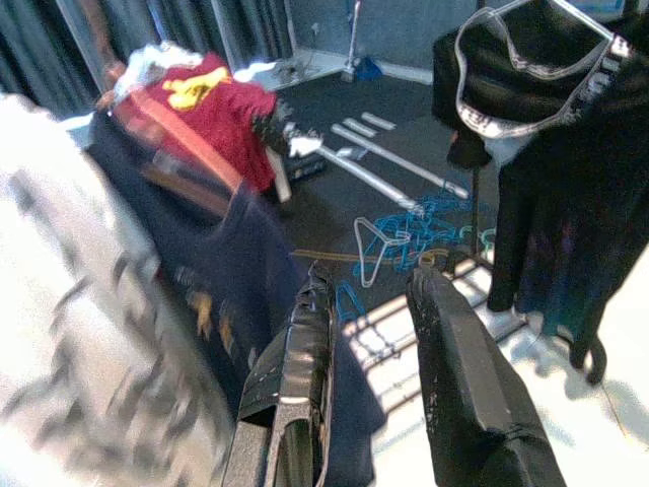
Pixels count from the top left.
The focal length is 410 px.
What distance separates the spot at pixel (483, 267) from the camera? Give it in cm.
112.3 cm.
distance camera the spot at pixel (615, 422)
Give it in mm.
881 mm.
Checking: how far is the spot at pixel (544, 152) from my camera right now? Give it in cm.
59.9 cm.
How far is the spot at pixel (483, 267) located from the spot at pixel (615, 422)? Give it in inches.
17.6 in.
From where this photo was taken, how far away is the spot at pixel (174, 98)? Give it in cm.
141.9 cm.
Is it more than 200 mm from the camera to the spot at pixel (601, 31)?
Yes.
